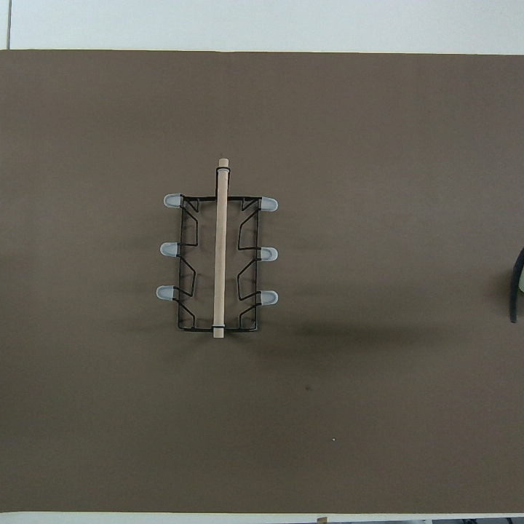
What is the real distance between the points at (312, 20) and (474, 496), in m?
0.867
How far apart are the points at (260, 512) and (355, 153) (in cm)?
62.9
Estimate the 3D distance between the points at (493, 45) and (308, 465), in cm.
81.1
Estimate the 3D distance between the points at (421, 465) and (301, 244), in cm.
41.3
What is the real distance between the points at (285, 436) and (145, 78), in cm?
66.4
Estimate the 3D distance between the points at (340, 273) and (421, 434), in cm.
29.6
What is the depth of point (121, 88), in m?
0.891
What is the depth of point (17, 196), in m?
0.874
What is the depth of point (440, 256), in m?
0.853
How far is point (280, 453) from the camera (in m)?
0.820
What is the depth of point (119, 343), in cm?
84.4
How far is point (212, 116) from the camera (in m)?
0.887
